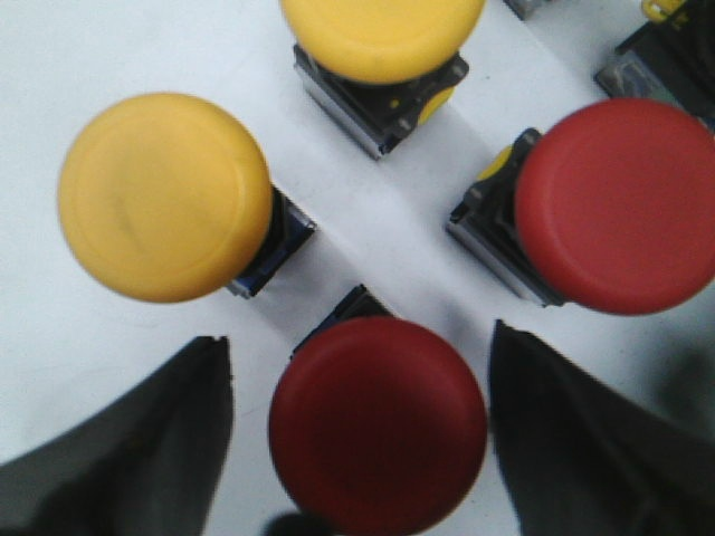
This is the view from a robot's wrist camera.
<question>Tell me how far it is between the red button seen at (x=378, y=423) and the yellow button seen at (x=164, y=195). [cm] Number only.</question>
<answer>5.4</answer>
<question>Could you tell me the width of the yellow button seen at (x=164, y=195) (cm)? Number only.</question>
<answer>3.7</answer>
